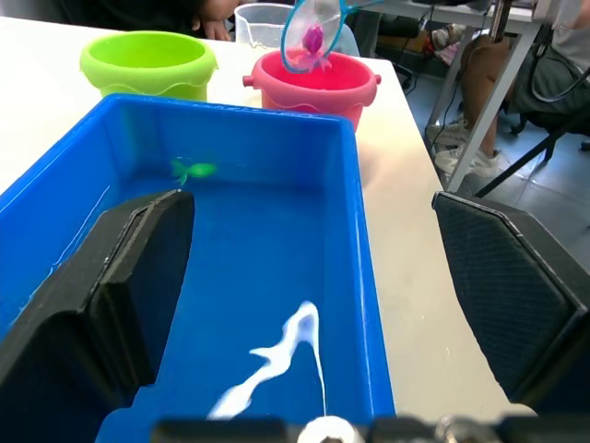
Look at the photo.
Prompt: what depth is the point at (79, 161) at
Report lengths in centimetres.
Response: roughly 23.3 cm

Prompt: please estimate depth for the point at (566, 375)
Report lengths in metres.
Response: roughly 0.059 m

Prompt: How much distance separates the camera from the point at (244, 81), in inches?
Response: roughly 12.5 in

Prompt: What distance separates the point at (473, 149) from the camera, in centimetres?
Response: roughly 136.8 cm

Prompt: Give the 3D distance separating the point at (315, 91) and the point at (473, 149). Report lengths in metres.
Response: roughly 1.279 m

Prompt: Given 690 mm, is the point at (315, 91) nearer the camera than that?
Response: yes

